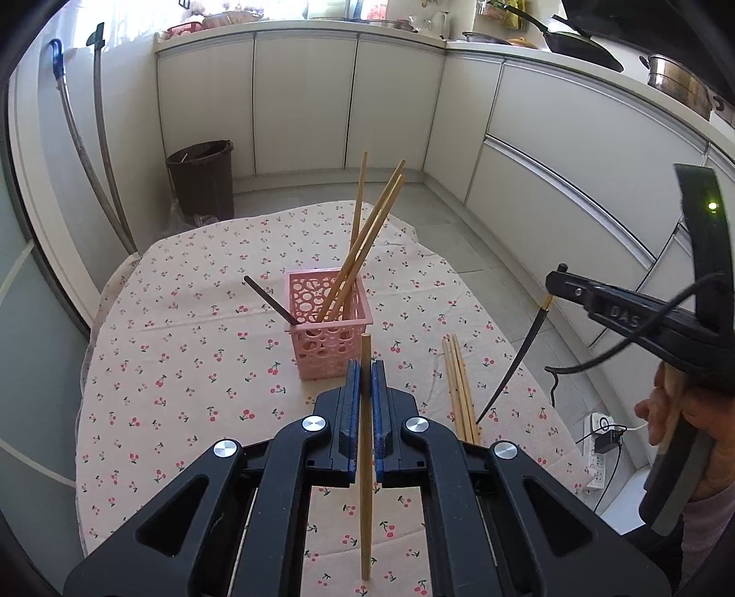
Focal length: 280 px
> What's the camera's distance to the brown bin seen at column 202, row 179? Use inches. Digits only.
30.5
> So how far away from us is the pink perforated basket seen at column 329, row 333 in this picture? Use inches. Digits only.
10.0
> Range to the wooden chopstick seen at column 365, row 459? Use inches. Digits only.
4.8
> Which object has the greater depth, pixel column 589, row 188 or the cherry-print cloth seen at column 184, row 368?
pixel column 589, row 188
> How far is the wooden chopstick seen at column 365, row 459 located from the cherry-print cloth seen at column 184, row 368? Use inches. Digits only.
11.2
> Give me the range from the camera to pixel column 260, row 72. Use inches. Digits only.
30.2
